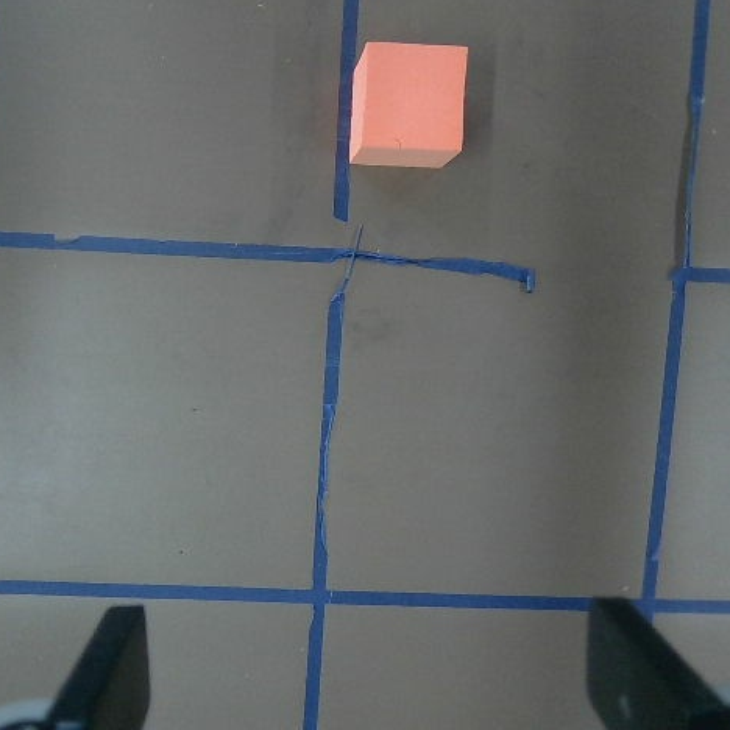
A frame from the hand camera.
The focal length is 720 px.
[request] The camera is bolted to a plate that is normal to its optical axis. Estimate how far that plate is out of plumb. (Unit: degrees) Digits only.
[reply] 81
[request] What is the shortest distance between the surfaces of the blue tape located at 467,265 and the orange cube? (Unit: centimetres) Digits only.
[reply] 5.6
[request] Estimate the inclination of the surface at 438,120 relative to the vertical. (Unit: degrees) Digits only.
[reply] 89
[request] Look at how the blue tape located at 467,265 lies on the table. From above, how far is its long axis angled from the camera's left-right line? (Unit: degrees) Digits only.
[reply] 11
